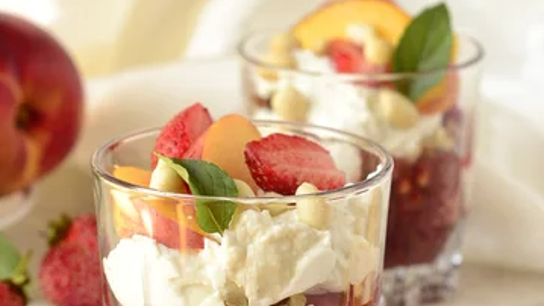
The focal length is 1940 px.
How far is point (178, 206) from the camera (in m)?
0.499
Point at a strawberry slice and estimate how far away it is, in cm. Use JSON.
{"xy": [291, 164], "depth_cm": 52.0}
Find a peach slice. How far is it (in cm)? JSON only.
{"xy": [352, 15], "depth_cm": 66.9}
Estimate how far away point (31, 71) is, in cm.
72.1
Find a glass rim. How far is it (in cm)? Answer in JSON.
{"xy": [252, 200], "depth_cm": 49.6}
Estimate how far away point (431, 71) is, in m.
0.622
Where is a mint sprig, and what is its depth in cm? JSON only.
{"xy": [425, 50], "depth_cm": 63.1}
